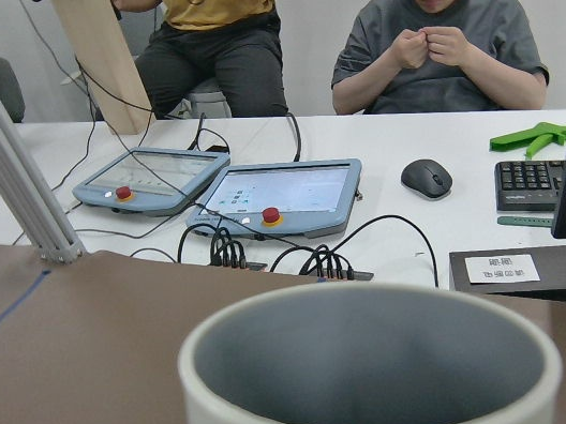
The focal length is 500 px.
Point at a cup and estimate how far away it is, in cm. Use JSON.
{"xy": [340, 393], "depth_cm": 15.0}
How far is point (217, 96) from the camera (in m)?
1.658
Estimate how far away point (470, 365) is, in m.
0.130
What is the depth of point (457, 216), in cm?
82.4
